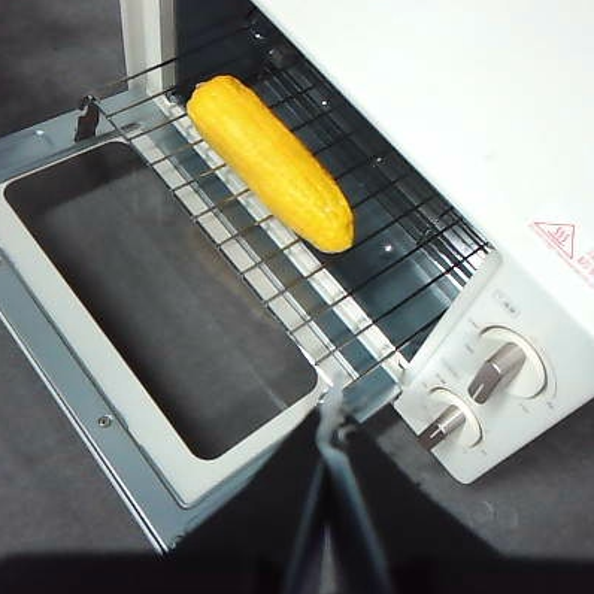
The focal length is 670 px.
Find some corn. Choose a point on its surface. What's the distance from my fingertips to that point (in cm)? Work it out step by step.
Where the fingertips would meet: at (330, 426), depth ≈ 13.4 cm
Corn: at (269, 161), depth ≈ 38.1 cm
Ahead = object depth - fingertip depth = 38.1 - 13.4 = 24.7 cm
Right of the fingertips ≈ -3.5 cm
Down from the fingertips ≈ -10.2 cm
Total distance = √(ahead² + right² + down²) = √(24.7² + (-3.5)² + (-10.2)²) = 27.0 cm
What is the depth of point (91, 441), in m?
0.343
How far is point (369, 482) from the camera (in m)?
0.097
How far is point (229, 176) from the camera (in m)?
0.457
